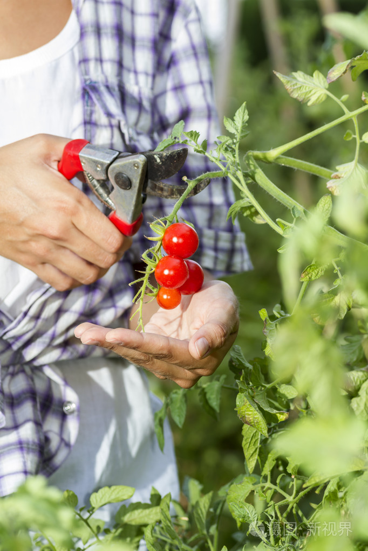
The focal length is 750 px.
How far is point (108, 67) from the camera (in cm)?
79.7
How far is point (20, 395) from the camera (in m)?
0.72
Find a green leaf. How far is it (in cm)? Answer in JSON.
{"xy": [305, 86], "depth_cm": 55.5}
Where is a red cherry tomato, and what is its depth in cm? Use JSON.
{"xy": [180, 240], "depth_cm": 57.3}
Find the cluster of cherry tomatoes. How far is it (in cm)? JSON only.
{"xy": [177, 266], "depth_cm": 58.1}
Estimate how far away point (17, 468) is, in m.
0.68
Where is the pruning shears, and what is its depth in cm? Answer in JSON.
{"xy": [125, 178], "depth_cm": 64.4}
